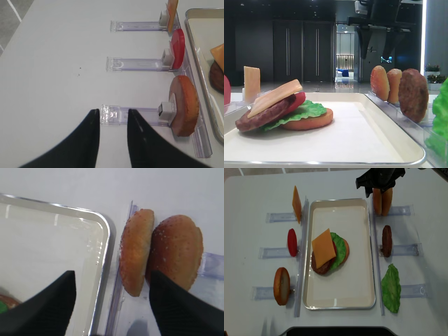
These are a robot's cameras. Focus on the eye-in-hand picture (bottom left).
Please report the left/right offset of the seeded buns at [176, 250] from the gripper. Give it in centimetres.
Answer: 5.5 cm to the right
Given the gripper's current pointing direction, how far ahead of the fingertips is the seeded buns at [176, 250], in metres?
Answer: 0.031 m
